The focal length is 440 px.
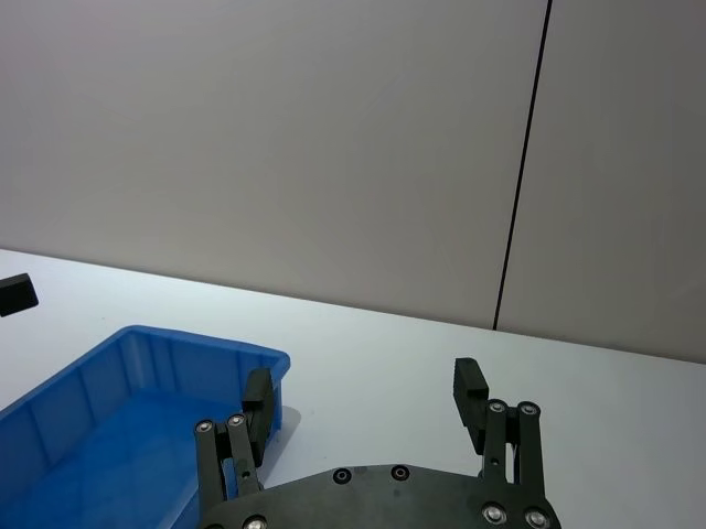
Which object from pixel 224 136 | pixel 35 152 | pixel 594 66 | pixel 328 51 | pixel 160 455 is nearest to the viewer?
pixel 160 455

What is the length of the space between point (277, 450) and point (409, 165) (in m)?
0.35

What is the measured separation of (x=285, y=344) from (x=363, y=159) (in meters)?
0.25

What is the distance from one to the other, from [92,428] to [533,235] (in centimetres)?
50.5

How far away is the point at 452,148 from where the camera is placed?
51.3cm

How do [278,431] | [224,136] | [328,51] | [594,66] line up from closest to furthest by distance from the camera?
1. [278,431]
2. [594,66]
3. [328,51]
4. [224,136]

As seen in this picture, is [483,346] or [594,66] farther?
[483,346]

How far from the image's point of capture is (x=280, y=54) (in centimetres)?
53.1

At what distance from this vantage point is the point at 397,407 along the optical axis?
43.7 centimetres

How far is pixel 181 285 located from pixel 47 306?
177 mm

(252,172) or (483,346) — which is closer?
(483,346)

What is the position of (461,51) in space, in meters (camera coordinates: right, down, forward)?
(0.121, -0.234, 0.472)

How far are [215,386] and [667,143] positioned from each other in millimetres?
519

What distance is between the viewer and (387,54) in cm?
49.6

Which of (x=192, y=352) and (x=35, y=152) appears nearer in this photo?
(x=192, y=352)

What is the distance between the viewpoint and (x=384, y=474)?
10.3 cm

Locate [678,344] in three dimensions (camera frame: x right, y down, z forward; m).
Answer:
(0.391, 0.095, 0.512)

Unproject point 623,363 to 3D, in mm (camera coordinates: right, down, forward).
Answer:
(322, 116, 508)

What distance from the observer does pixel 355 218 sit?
582 mm

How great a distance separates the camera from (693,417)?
42.6cm

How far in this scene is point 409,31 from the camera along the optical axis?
480mm

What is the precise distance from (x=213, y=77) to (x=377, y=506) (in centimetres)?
58.9

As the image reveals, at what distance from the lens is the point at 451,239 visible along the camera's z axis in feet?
1.82
